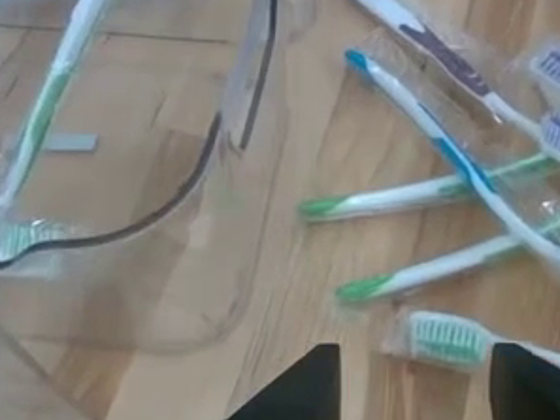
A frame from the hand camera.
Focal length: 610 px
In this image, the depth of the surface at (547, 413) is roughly 7.4 cm.
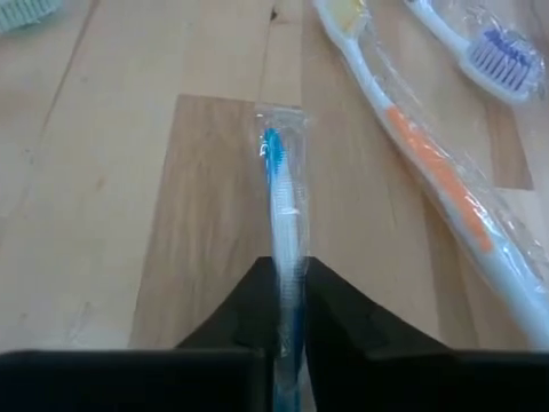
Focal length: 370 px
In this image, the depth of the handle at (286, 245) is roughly 10.7 cm.
